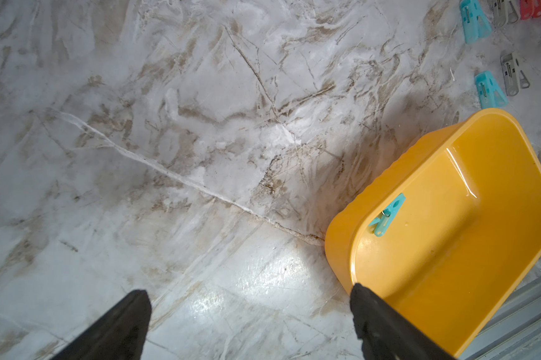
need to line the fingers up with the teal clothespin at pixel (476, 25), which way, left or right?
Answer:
right
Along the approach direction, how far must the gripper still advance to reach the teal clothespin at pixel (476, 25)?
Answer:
0.273 m
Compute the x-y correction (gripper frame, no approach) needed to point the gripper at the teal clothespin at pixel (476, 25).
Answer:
right by 0.298 m and up by 0.132 m
